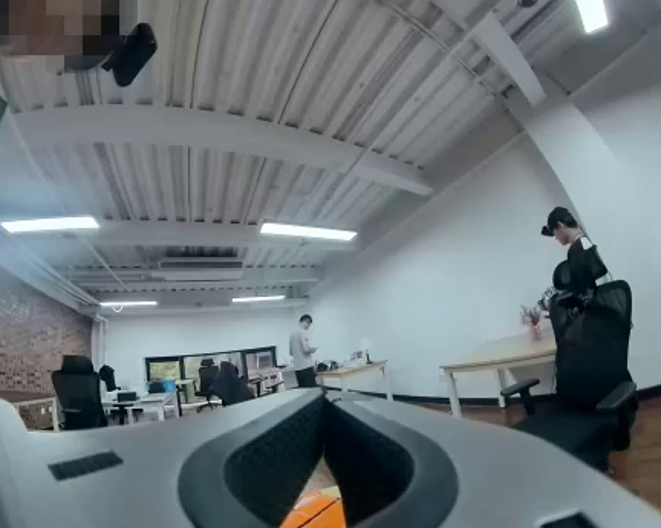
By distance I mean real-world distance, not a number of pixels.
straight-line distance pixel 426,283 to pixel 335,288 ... 218cm
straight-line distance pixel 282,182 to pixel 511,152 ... 250cm
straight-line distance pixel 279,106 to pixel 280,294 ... 439cm
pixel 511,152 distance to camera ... 192cm
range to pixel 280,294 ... 549cm
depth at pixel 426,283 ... 293cm
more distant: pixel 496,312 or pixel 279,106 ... pixel 496,312
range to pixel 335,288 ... 476cm
